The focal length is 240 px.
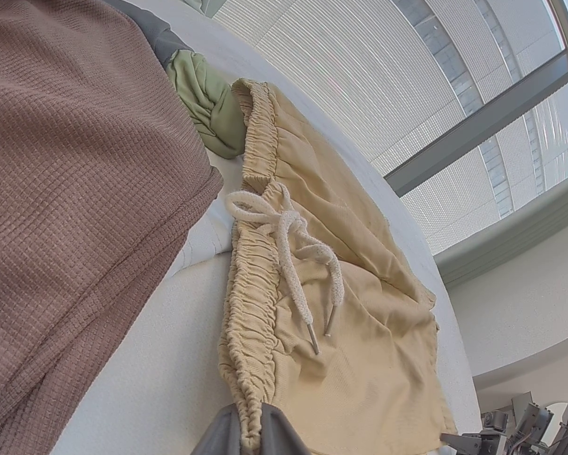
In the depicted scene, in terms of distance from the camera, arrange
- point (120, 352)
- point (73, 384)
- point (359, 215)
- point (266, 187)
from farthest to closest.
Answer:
point (359, 215) → point (266, 187) → point (120, 352) → point (73, 384)

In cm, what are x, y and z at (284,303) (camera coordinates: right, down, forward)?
(0.1, 4.1, 13.1)

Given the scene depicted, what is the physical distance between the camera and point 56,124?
67 millimetres

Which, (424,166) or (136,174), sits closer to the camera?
(136,174)

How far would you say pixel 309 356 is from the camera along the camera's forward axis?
12.4cm

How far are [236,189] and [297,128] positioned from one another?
0.305ft

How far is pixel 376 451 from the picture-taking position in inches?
5.31

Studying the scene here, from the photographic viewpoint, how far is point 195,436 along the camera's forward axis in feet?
0.256

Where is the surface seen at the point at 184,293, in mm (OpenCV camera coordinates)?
(-53, 34, 120)

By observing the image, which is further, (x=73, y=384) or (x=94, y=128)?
(x=94, y=128)

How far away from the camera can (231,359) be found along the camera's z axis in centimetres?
9.2

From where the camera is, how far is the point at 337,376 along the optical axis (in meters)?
0.155

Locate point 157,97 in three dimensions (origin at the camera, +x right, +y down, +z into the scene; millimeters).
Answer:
(-78, -89, 141)

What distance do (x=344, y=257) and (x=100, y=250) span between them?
0.202m

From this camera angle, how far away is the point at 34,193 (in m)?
0.059

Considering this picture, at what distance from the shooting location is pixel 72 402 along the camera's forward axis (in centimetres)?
5.0

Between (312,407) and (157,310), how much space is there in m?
0.108

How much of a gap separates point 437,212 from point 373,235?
1701 millimetres

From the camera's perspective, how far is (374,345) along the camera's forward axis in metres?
0.220

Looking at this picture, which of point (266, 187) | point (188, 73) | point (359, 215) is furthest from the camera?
point (359, 215)

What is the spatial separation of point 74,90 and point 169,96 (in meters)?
0.080

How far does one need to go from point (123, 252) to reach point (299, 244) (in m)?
0.110
